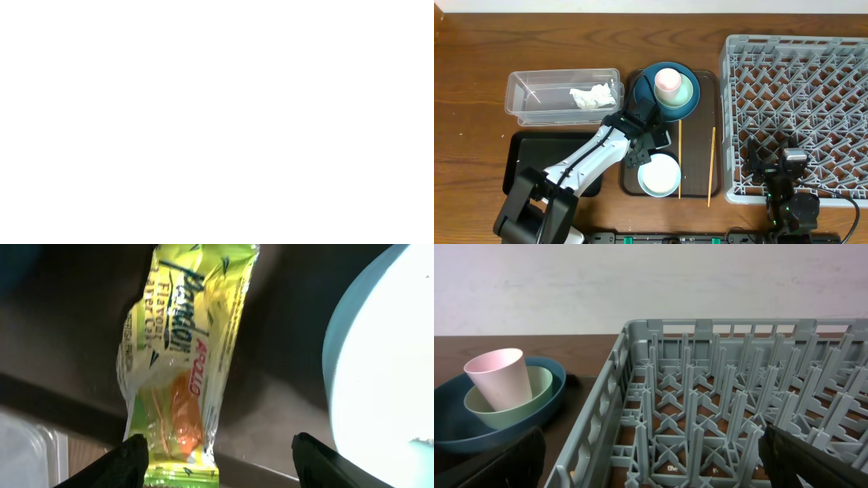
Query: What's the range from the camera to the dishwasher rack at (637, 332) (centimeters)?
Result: 43.0 centimeters
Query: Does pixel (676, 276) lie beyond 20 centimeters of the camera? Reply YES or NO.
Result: YES
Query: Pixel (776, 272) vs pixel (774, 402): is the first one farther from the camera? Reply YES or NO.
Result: YES
